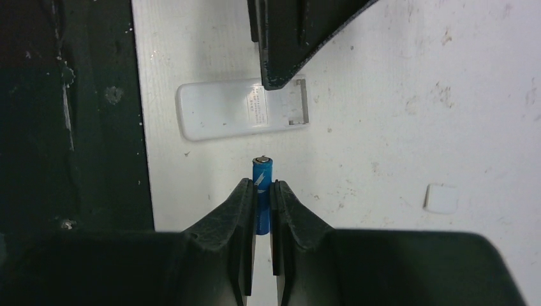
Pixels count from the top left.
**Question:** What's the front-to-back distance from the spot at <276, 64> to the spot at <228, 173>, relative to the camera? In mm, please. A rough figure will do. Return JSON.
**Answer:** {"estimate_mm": 125}

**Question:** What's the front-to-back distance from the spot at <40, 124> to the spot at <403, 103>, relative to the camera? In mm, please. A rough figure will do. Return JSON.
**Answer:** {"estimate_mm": 85}

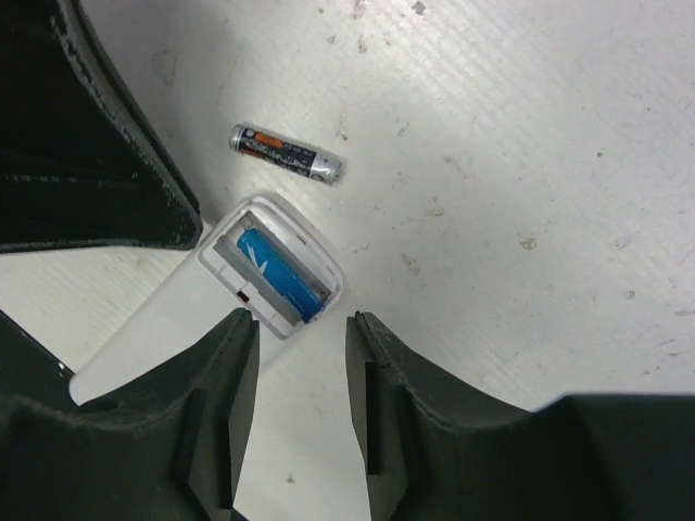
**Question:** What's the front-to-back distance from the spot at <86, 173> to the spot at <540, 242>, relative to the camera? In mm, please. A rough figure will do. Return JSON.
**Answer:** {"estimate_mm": 52}

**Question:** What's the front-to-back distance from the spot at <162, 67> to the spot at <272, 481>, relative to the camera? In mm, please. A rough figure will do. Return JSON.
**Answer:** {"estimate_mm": 56}

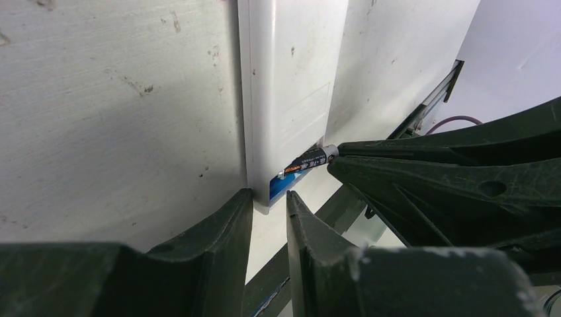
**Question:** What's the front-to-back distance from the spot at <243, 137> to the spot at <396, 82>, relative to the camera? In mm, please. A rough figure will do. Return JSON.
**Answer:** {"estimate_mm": 158}

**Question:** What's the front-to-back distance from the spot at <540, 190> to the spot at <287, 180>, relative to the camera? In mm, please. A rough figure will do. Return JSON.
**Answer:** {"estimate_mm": 51}

